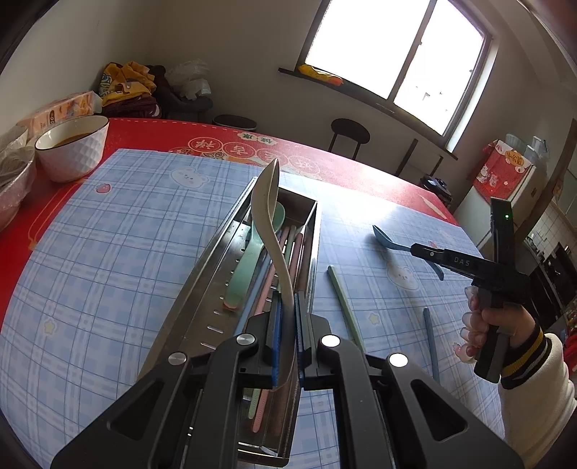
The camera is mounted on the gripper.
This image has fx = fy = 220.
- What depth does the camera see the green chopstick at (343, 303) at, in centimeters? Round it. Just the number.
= 23
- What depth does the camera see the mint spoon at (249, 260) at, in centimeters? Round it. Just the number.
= 20
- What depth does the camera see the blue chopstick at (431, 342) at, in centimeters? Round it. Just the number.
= 22
